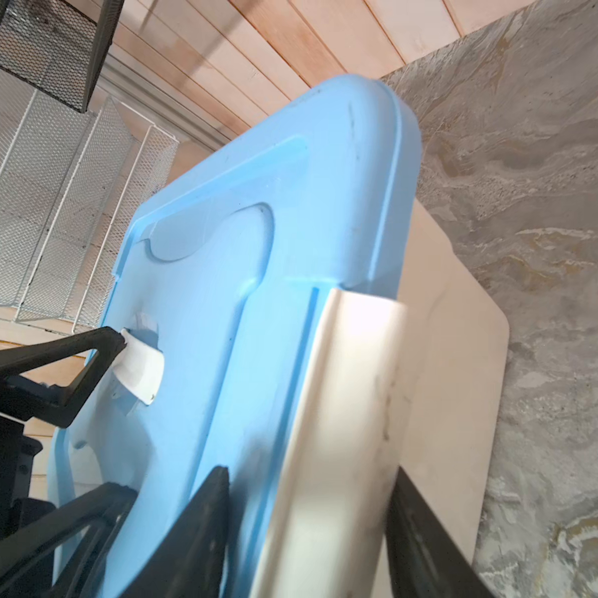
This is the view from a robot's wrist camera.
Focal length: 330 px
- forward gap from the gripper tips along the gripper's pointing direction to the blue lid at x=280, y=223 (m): 0.06
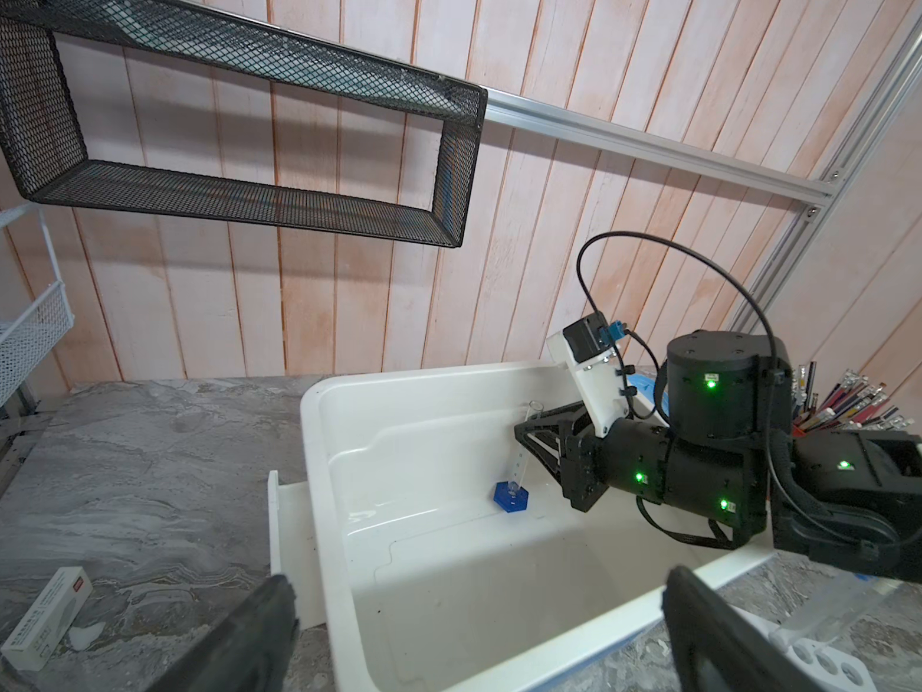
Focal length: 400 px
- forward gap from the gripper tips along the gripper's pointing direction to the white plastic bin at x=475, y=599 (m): 0.19
